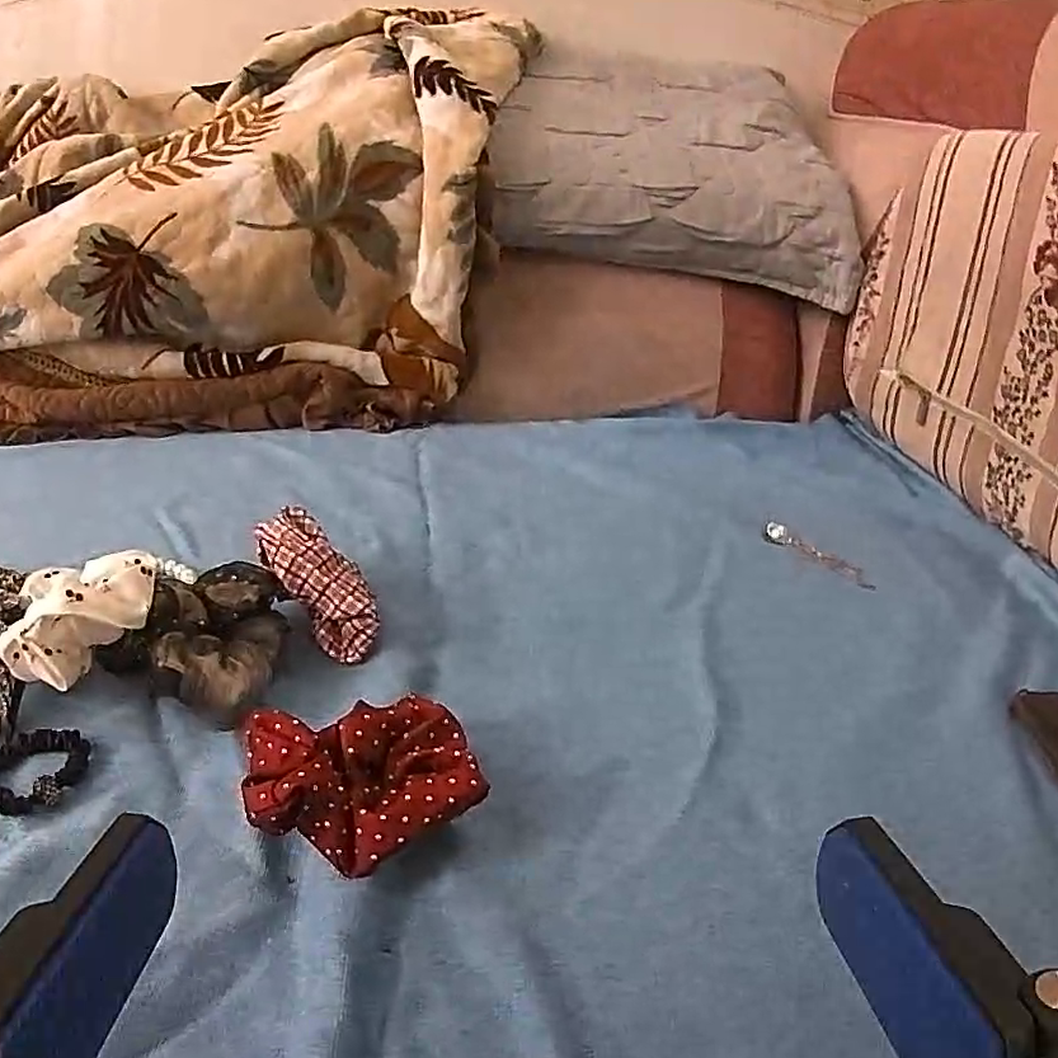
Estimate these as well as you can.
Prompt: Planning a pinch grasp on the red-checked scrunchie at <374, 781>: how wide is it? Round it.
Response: around 8cm

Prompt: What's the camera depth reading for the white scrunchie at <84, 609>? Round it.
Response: around 29cm

